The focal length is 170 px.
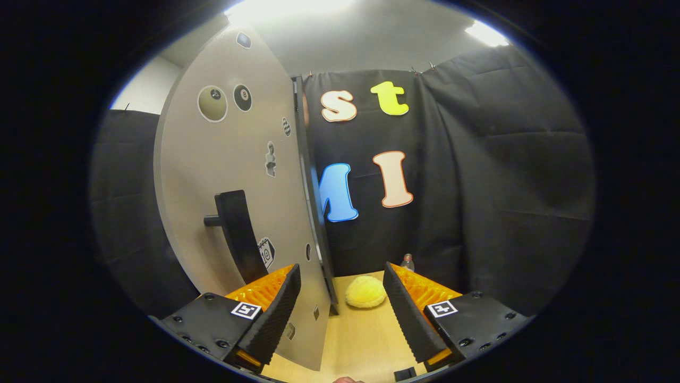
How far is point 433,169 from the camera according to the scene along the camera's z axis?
2.420ft

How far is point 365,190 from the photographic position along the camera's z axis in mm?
776

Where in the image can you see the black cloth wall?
(499, 176)

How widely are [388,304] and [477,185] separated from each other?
0.709m

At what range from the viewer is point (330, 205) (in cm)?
77.8

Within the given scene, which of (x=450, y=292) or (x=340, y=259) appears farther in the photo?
(x=340, y=259)

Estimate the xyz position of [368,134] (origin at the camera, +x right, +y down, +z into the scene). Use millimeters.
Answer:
(113, -337, 745)

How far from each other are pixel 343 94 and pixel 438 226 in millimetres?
882

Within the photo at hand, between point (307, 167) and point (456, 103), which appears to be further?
point (456, 103)

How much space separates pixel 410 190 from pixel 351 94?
0.618 m

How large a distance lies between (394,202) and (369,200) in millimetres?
121

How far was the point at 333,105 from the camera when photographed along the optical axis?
2.380 ft

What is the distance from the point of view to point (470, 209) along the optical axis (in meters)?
0.663

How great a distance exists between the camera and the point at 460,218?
739mm

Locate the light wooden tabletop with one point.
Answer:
(356, 340)

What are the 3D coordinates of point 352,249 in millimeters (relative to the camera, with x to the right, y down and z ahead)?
(42, 284, 809)

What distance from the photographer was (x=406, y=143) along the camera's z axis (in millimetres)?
748

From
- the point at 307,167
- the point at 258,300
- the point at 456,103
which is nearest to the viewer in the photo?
the point at 258,300

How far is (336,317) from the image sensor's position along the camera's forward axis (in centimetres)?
50.8
